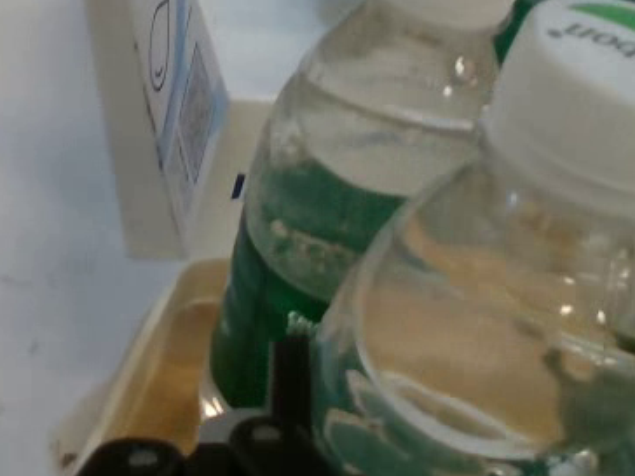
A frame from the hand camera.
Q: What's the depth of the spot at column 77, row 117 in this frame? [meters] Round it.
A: Looks like 0.44 m.
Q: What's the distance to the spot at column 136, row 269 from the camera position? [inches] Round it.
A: It's roughly 15 in from the lens.
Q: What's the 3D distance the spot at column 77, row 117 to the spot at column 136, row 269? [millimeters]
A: Around 87 mm, point to point.
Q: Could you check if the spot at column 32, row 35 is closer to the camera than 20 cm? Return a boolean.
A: False
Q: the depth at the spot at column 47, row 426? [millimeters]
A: Looks like 335 mm.
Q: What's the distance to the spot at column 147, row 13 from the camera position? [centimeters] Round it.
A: About 46 cm.
